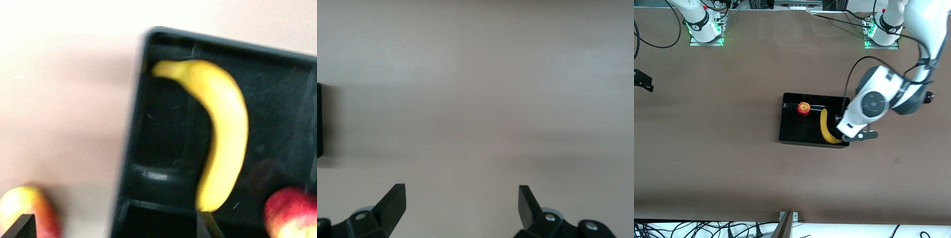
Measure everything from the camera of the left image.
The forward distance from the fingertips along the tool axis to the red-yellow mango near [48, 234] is 181 millimetres.
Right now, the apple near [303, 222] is 244 millimetres from the gripper tips.
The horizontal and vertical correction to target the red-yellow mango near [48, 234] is 103 millimetres left and 109 millimetres down.
